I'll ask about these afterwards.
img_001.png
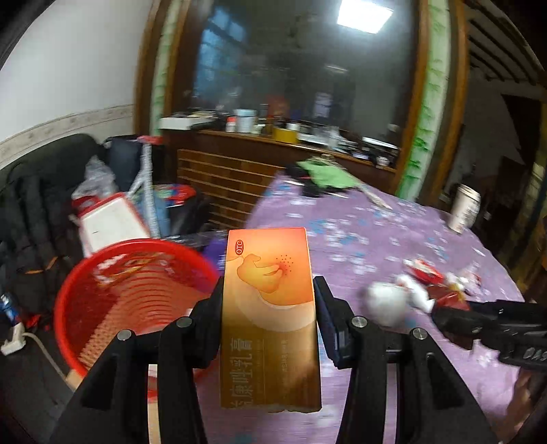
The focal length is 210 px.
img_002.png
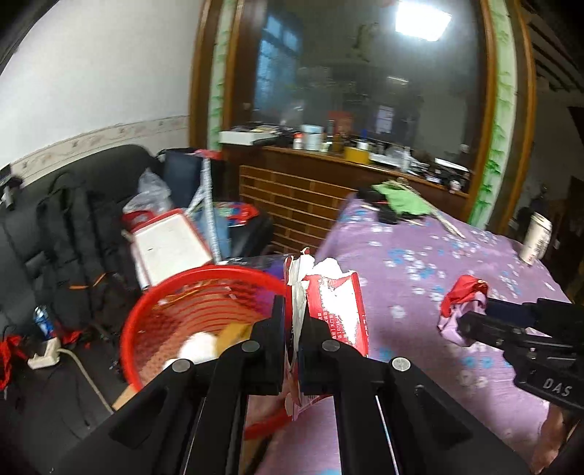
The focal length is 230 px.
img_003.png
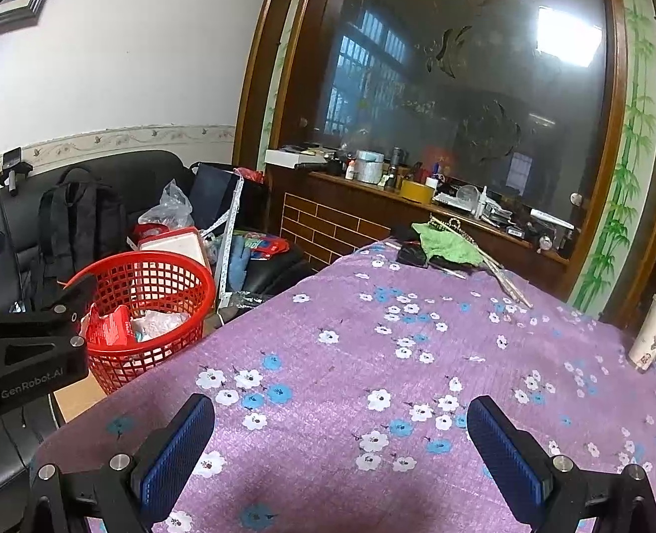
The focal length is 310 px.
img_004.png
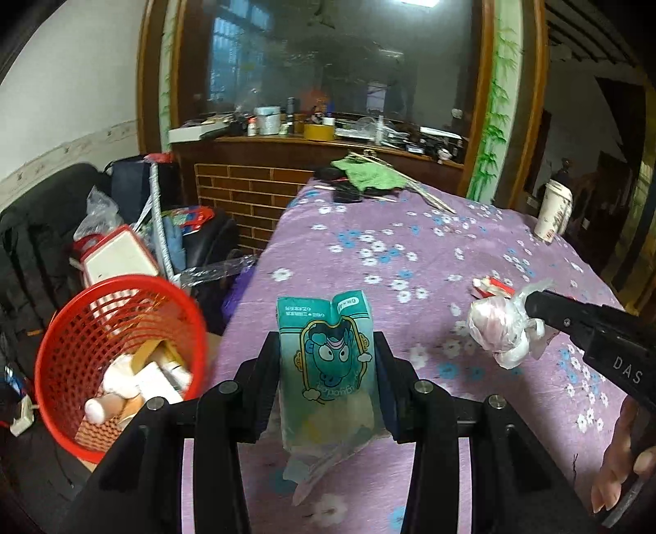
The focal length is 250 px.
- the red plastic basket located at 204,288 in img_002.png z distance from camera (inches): 10.8
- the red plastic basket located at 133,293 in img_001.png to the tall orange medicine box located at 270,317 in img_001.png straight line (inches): 10.4
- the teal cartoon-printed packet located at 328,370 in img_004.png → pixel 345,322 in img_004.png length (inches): 0.9
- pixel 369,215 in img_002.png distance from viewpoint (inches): 21.9
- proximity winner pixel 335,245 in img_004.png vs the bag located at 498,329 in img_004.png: bag located at 498,329 in img_004.png
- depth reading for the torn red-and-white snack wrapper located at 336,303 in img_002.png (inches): 5.0
